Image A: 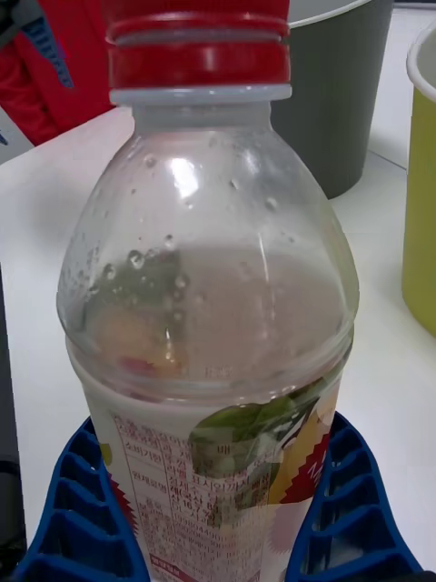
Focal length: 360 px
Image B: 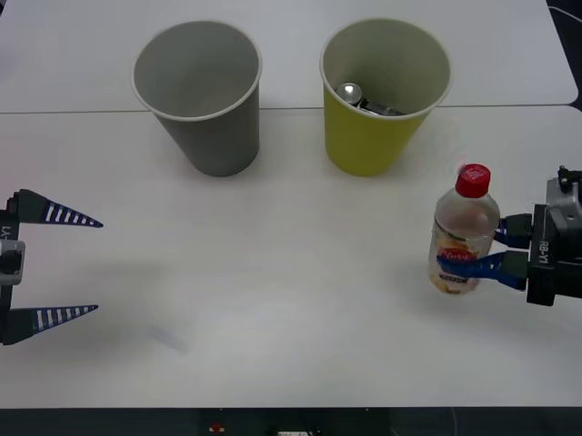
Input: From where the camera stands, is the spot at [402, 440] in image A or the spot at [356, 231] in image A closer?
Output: spot at [402, 440] in image A
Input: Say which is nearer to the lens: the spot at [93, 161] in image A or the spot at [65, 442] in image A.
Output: spot at [65, 442] in image A
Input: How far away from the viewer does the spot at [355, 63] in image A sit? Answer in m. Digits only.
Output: 0.359
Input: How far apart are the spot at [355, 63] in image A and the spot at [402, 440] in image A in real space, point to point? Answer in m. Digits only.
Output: 0.363
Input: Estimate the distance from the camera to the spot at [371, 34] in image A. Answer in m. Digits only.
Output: 0.347
